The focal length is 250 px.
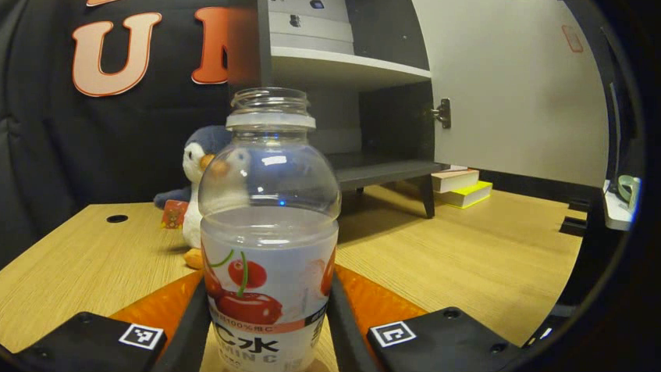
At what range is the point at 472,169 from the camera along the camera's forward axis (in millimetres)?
643

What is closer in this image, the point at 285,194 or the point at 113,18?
the point at 285,194

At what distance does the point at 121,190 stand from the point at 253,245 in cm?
75.3

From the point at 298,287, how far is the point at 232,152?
0.229 feet

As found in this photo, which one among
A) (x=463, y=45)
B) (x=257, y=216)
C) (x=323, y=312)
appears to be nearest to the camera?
(x=257, y=216)

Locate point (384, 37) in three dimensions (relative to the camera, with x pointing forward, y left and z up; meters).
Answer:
(0.528, -0.166, 0.413)

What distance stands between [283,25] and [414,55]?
35.0cm

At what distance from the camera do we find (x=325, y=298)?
4.47 inches

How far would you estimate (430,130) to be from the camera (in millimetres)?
476

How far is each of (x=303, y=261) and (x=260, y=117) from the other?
67 mm

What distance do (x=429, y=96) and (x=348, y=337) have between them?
19.58 inches

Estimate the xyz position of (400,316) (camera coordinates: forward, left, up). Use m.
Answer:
(0.095, -0.035, -0.066)

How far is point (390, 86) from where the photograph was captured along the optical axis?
530mm

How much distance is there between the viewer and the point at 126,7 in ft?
1.254

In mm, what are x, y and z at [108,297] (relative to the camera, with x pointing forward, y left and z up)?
(198, 266, -184)

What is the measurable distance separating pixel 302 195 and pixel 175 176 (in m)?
0.681

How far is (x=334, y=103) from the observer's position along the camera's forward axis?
0.611 m

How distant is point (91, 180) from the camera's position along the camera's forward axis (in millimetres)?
498

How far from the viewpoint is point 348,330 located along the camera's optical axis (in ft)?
0.289

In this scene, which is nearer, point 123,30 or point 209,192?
point 209,192

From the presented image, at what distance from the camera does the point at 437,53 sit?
0.405 meters

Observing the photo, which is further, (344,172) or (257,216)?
(344,172)

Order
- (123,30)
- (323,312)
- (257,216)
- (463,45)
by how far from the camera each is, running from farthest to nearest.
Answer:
(123,30) → (463,45) → (323,312) → (257,216)
